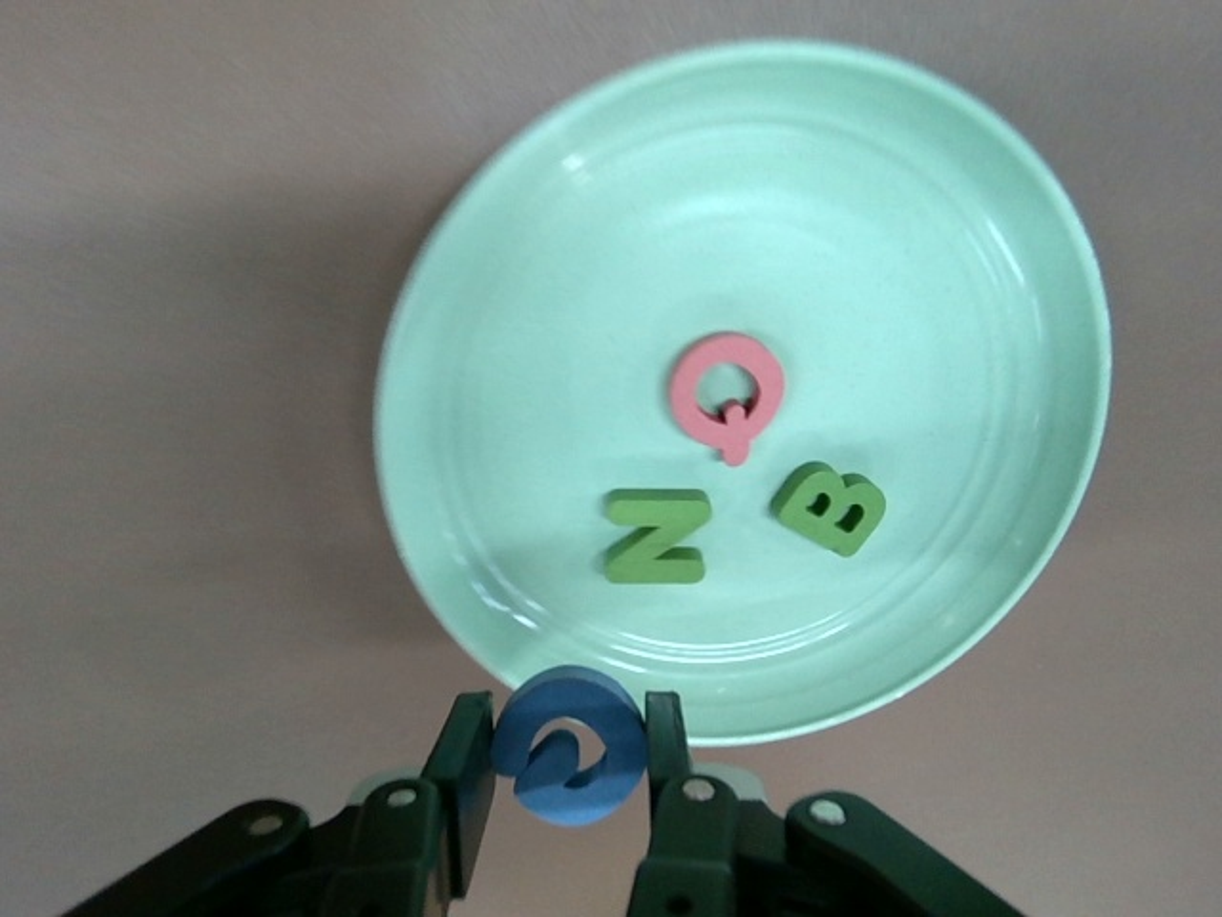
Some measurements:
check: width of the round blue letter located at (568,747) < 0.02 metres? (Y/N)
N
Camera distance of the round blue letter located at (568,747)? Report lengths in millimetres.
I'd estimate 150 millimetres.
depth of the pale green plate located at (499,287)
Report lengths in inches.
7.6 inches or so.
